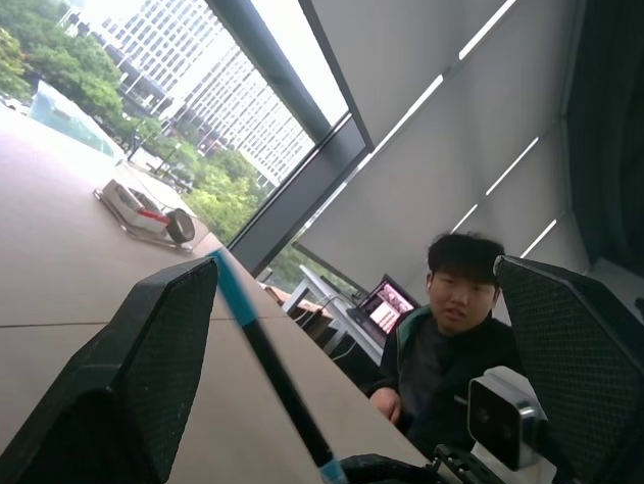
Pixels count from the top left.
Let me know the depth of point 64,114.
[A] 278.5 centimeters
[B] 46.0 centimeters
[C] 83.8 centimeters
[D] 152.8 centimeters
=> C
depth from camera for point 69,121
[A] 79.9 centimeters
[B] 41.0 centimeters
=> A
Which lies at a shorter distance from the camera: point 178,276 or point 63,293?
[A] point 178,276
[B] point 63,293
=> A
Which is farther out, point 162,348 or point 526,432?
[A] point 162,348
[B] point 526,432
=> B
